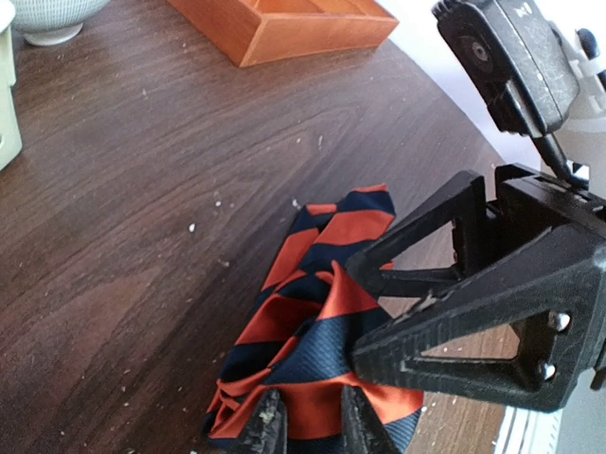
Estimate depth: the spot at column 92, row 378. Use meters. Close to 0.102 m.
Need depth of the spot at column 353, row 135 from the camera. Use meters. Somewhere near 0.256 m.
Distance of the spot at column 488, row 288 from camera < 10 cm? yep
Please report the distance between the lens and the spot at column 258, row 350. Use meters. Somewhere near 0.130 m.
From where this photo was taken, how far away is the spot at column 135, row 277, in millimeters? Roughly 131 mm.
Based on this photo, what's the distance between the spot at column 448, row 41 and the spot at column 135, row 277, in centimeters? They're about 16.3 cm apart.
